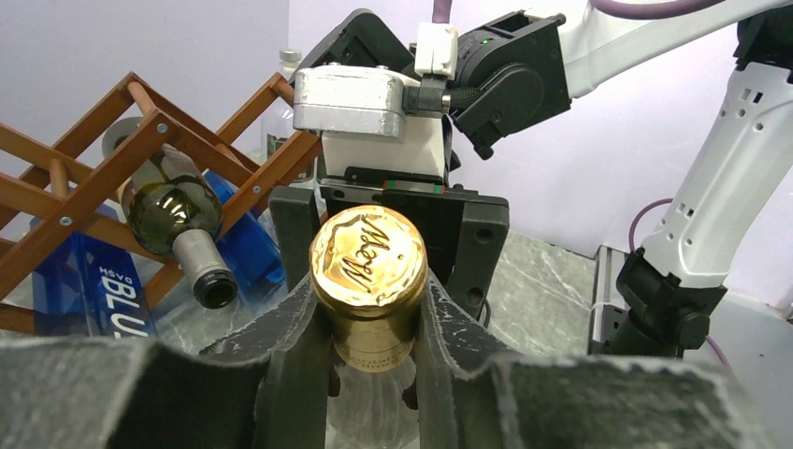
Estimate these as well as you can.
> Determine whether the gold cap is narrower than 10 millimetres.
no
> Ranking the wine rack and the gold cap by distance from the camera, which comes out farther?
the wine rack
> depth of the dark green bottle
A rough figure will do. Don't use digits.
three hundred twenty-eight millimetres
> Distance of the wine rack @ (64, 208) relative to the dark green bottle @ (172, 208)? A rough figure will do. Don't use digits.
seventy-seven millimetres
